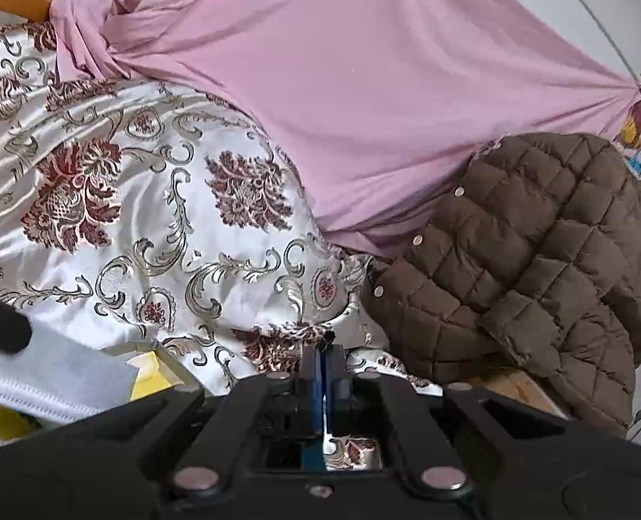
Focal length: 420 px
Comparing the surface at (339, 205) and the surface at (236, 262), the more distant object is the surface at (339, 205).
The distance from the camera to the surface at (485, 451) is 65mm.
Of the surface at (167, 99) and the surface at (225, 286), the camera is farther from the surface at (167, 99).
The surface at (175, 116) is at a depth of 662mm.
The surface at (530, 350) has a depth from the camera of 621mm.
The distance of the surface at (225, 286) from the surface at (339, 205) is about 567mm.
